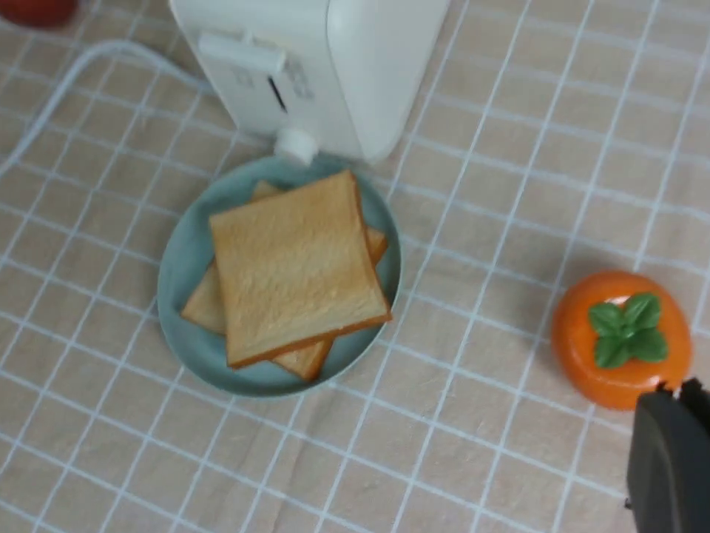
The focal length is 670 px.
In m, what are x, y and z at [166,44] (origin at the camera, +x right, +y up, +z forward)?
(-0.162, 0.192, 0.602)

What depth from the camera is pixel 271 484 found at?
0.47 meters

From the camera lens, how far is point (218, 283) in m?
0.49

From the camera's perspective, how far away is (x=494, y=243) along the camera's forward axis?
485mm

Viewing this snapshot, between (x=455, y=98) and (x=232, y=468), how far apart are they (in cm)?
32.4

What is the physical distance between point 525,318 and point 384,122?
0.17m

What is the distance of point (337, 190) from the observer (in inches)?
17.75

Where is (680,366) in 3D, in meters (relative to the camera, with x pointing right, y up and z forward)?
(0.192, -0.059, 0.382)

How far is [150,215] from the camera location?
0.56 metres

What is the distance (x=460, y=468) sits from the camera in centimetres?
44.4

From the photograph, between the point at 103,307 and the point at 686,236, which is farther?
the point at 103,307

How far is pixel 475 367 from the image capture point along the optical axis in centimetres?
46.2

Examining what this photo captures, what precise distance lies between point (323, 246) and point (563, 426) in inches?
7.85

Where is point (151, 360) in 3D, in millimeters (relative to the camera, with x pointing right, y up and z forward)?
(-153, -71, 523)

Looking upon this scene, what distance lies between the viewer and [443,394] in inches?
18.19

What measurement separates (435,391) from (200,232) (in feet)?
0.71

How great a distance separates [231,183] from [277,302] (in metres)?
0.12

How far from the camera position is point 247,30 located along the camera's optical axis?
0.40 m

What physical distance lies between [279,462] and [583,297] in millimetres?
238
